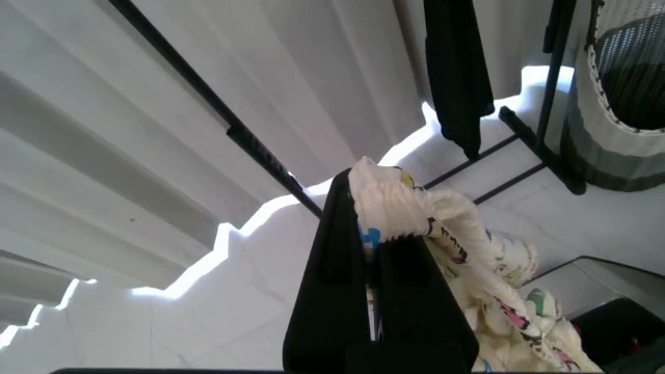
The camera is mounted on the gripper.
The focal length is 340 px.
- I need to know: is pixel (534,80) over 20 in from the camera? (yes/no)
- Yes
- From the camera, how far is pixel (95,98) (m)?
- About 0.789 m
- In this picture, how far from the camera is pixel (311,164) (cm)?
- About 124.2 cm
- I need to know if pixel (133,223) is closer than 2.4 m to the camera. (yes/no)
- Yes
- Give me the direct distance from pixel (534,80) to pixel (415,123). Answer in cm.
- About 42.6 cm
